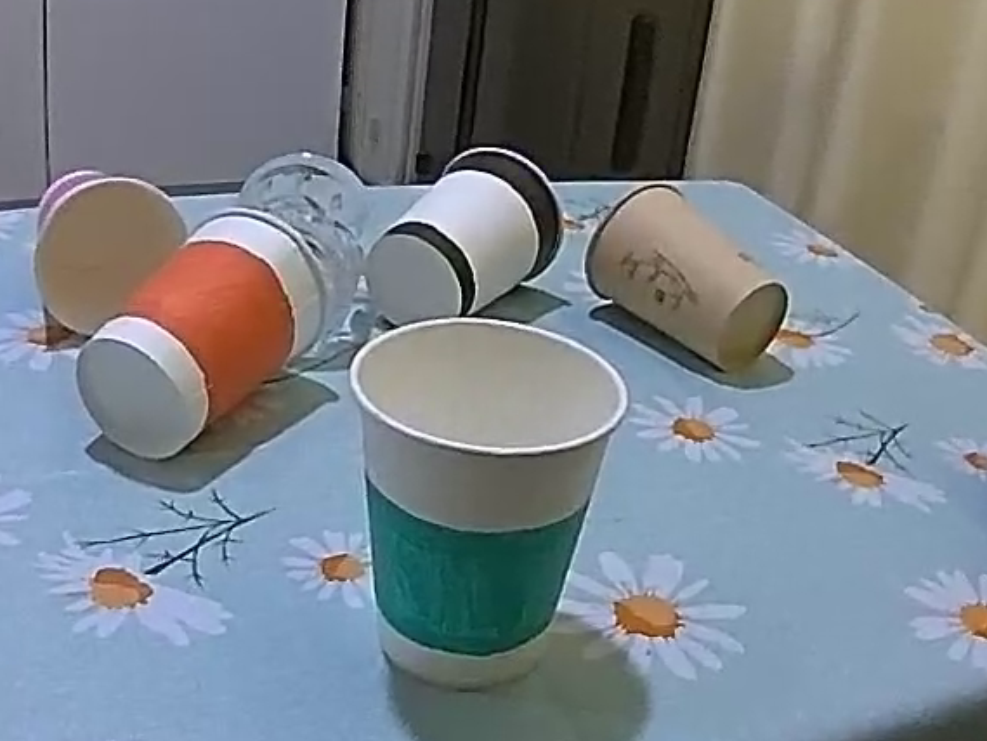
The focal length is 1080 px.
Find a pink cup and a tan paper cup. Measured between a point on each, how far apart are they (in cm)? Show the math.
Pink cup: at (104, 243), depth ≈ 46.0 cm
Tan paper cup: at (686, 275), depth ≈ 50.0 cm
Difference across the image ≈ 26.8 cm
Depth difference = 50.0 - 46.0 = 4.0 cm
Distance = √(difference across the image² + depth difference²) = √(26.8² + 4.0²) = 27.1 cm
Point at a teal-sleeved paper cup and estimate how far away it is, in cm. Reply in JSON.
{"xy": [486, 504], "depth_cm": 27.2}
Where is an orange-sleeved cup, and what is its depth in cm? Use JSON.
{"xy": [205, 339], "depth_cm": 38.6}
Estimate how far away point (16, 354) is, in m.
0.459
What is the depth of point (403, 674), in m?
0.320
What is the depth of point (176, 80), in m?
1.634
